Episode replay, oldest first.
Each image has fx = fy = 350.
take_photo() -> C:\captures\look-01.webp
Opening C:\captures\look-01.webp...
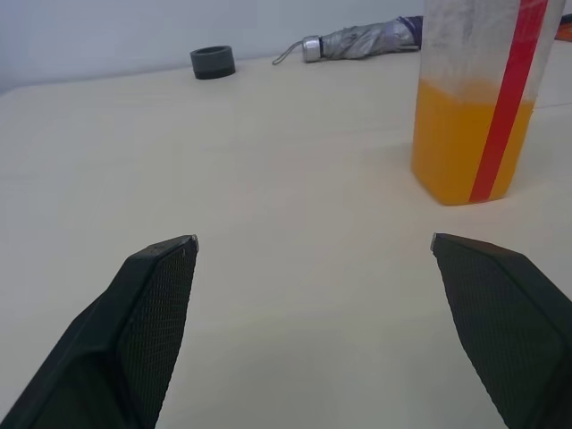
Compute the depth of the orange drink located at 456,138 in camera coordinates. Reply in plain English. The distance from the camera to the orange drink located at 456,138 is 18.6 cm.
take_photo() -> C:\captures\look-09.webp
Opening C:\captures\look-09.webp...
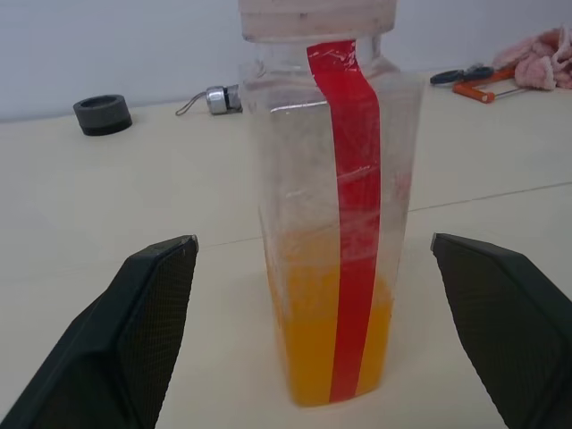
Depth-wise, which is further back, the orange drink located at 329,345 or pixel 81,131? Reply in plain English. Of the orange drink located at 329,345 and pixel 81,131, the one farther from the camera is pixel 81,131.
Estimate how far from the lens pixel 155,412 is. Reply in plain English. The estimated depth of pixel 155,412 from the camera is 7.1 cm.
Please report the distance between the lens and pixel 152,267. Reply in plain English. Looking through the camera, pixel 152,267 is about 7.4 cm away.
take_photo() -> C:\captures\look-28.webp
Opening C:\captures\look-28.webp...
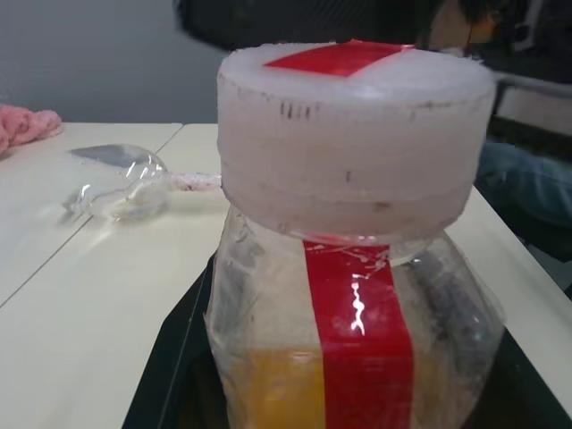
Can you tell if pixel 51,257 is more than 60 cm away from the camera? No
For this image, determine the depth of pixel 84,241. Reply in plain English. Relative to the camera, pixel 84,241 sits at a depth of 31.0 cm.
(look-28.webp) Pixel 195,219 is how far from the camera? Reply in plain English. The depth of pixel 195,219 is 33.7 cm.
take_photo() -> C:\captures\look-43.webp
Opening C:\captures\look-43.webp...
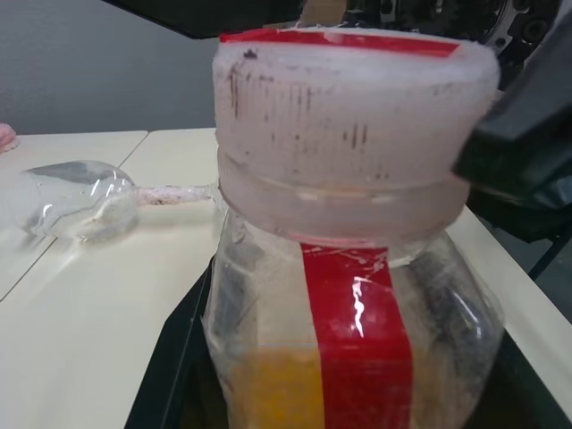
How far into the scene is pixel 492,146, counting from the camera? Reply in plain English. Pixel 492,146 has a depth from the camera of 7.9 cm.
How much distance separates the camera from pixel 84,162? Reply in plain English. Pixel 84,162 lies at roughly 30.7 cm from the camera.
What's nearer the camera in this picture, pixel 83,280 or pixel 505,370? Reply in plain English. Of pixel 83,280 and pixel 505,370, the camera is closer to pixel 505,370.
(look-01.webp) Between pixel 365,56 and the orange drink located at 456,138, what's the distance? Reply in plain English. The orange drink located at 456,138 lies at a distance from pixel 365,56 of about 40.2 cm.
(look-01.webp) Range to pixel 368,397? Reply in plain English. Relative to the camera, pixel 368,397 sits at a depth of 11.8 cm.
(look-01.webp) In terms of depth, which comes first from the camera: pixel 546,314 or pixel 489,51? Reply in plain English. Between pixel 489,51 and pixel 546,314, the nearer to the camera turns out to be pixel 546,314.
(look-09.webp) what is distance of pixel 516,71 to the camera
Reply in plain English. The camera sees pixel 516,71 at a depth of 51.4 cm.
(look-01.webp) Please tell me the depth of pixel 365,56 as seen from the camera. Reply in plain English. The depth at pixel 365,56 is 53.3 cm.
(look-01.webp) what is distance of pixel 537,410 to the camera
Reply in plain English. Measured from the camera, pixel 537,410 is 6.2 cm away.
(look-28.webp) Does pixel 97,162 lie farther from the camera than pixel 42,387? Yes
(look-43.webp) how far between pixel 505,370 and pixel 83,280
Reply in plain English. Measured point to point, pixel 505,370 and pixel 83,280 are 29.2 cm apart.
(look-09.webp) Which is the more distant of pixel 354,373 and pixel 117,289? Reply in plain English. When pixel 354,373 and pixel 117,289 are compared by camera distance, the farther is pixel 354,373.
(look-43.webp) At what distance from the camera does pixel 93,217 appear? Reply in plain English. The distance between the camera and pixel 93,217 comes out to 30.4 cm.
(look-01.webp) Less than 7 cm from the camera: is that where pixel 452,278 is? No
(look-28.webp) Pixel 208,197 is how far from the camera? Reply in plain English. Relative to the camera, pixel 208,197 sits at a depth of 37.1 cm.
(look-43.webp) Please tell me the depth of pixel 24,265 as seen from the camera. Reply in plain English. Pixel 24,265 is at a depth of 29.5 cm.
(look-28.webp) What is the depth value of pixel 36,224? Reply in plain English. The image puts pixel 36,224 at a depth of 33.5 cm.
